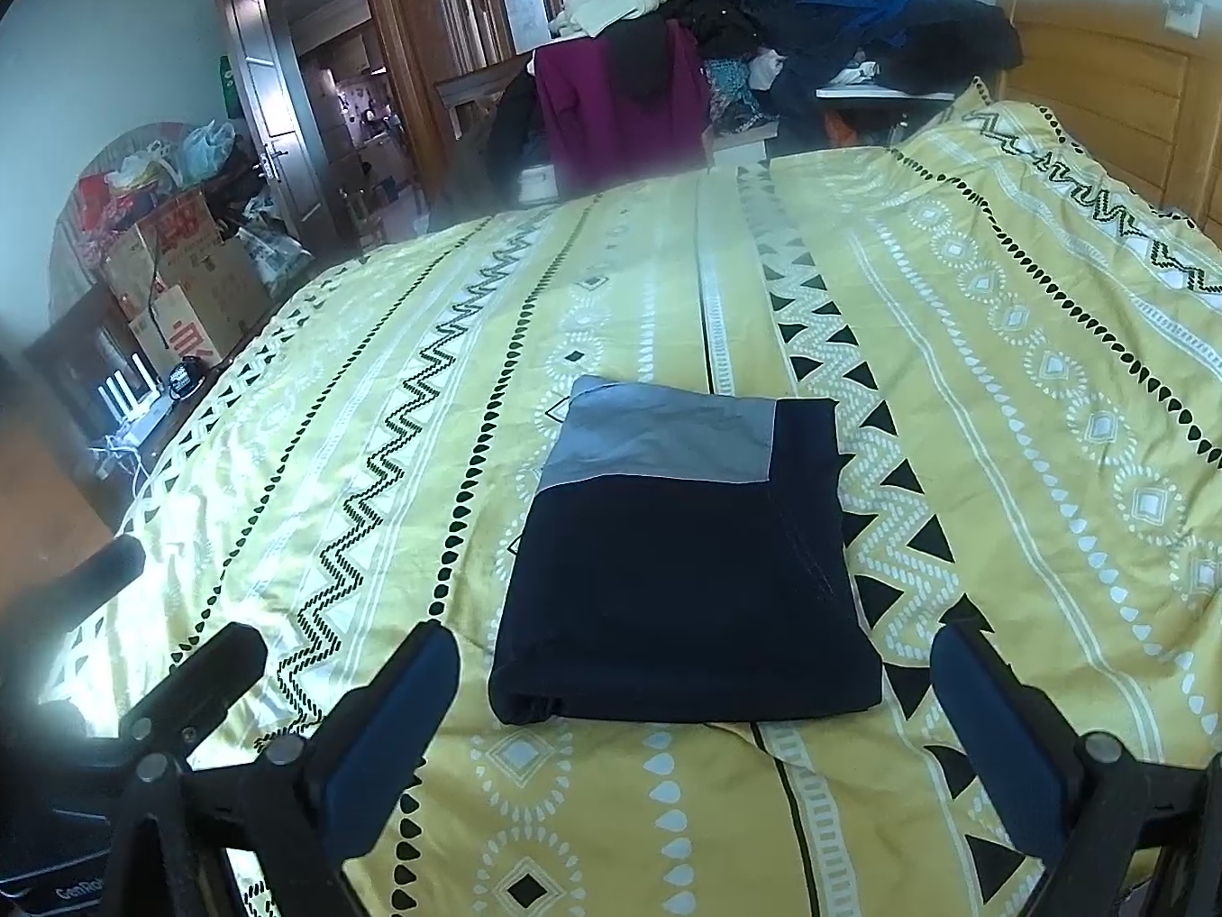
Would the garment near (680,578) make it through a 30 centimetres-wide passage?
1: No
2: Yes
Answer: 2: Yes
The yellow patterned bedspread near (1101,444) — depth?
1: 19.4 centimetres
2: 40.9 centimetres
3: 9.2 centimetres
Answer: 2: 40.9 centimetres
The garment near (680,578) — depth?
1: 35.9 centimetres
2: 70.0 centimetres
3: 136.7 centimetres
4: 18.4 centimetres
Answer: 1: 35.9 centimetres
